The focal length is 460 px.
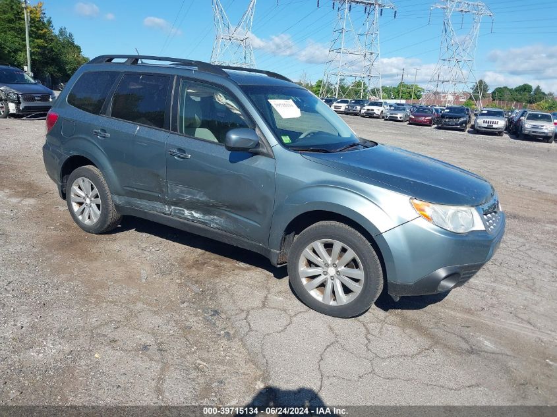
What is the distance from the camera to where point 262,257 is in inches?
198

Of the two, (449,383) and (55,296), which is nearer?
(449,383)

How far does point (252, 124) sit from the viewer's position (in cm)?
407

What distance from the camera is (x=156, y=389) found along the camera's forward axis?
281cm

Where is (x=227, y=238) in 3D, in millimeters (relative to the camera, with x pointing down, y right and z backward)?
(283, -481, -4266)

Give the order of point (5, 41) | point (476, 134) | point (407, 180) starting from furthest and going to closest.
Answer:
point (5, 41) → point (476, 134) → point (407, 180)

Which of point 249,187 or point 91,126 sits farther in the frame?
point 91,126

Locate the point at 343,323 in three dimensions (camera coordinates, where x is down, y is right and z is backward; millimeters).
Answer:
(942, 528, -3727)

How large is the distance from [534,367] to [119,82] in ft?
15.4

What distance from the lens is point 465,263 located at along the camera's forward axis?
346cm

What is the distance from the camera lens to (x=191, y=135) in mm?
4371

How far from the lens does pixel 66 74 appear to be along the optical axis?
65875 mm

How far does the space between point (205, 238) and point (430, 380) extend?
3.17m

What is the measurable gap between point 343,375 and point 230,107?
2523 millimetres

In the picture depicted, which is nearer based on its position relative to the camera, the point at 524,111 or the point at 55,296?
the point at 55,296

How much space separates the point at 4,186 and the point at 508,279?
23.8ft

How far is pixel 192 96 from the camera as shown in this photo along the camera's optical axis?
4.45 meters

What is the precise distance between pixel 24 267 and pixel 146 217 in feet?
4.01

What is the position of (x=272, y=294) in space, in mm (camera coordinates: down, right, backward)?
(781, -54, -4160)

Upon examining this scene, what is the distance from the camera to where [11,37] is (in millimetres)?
50625

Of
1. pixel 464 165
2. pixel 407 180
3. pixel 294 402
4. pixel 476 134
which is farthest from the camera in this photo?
pixel 476 134

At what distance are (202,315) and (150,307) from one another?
0.45 meters

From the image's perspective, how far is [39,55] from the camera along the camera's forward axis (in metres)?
55.9
